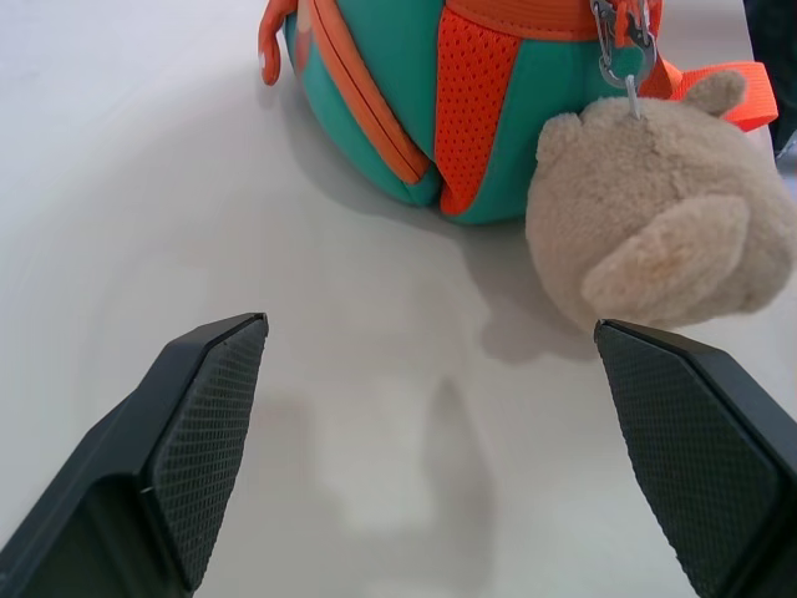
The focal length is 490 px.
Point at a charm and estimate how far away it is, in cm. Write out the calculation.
Position in the image: (649, 226)
Opposite edges: (637, 119), (685, 325)
Size in the image = √((685 − 637)² + (325 − 119)²) = 212 px
True size ≈ 6.1 cm
Depth = focal length × true size / size in the image = 490 × 6.1 / 212 = 14.1 cm
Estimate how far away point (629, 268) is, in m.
0.132
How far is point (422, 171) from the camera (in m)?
0.198
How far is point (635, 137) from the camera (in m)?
0.141
